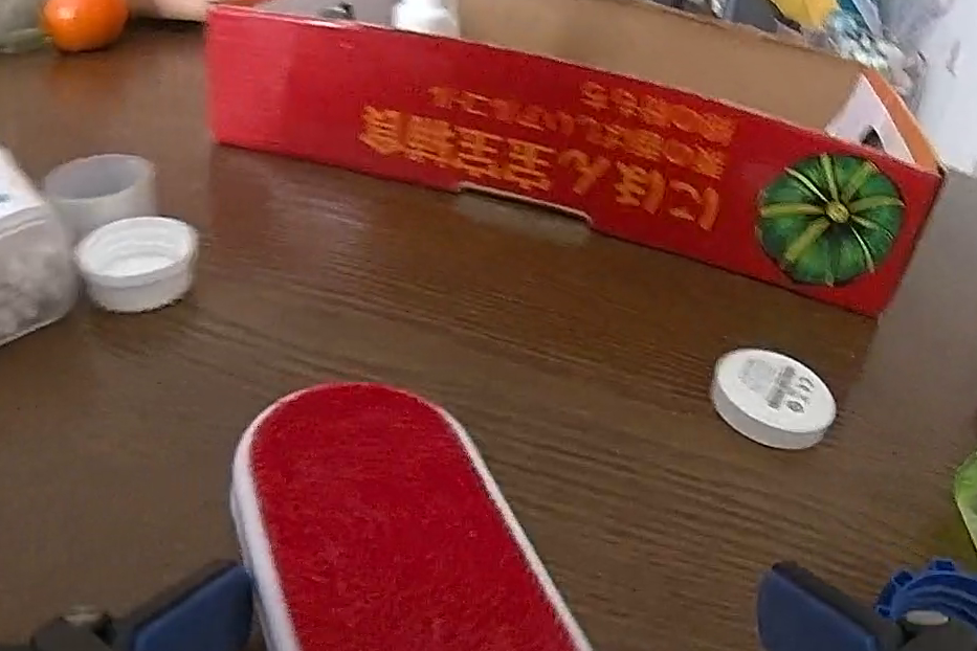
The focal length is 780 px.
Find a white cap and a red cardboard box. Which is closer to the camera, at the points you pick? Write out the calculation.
White cap: pixel (773, 399), depth ~ 23.1 cm
Red cardboard box: pixel (569, 142), depth ~ 29.8 cm
Depths: 23.1 < 29.8
Closer: white cap
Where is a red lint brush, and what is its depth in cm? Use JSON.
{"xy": [433, 571], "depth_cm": 12.5}
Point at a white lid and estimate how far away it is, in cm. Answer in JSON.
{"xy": [136, 263], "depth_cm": 22.8}
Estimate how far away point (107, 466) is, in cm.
18.2
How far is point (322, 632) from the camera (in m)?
0.11
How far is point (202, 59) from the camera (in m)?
0.46
